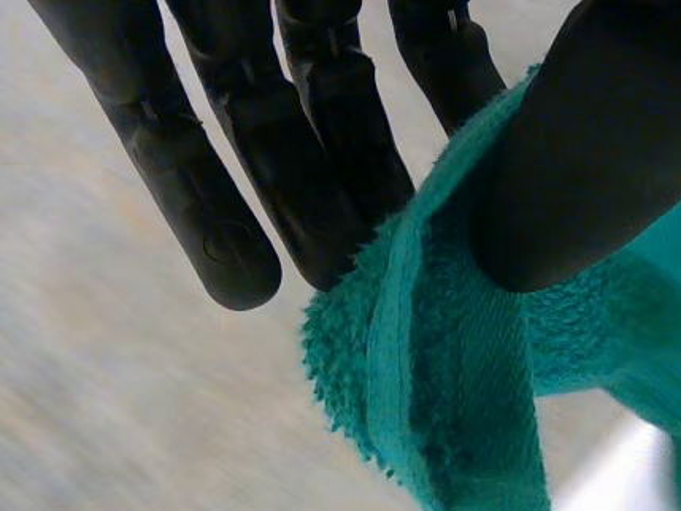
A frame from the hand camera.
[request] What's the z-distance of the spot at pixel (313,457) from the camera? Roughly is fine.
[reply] It's about 53 centimeters away.
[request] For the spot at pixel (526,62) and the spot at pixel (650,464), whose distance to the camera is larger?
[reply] My answer is the spot at pixel (526,62).
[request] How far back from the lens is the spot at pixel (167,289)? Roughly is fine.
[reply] I'd estimate 55 centimeters.
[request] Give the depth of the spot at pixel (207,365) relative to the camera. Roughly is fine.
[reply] It's roughly 54 centimeters from the lens.
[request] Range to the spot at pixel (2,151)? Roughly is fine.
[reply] It's 57 centimeters away.
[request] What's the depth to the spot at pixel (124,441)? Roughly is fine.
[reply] Roughly 53 centimeters.
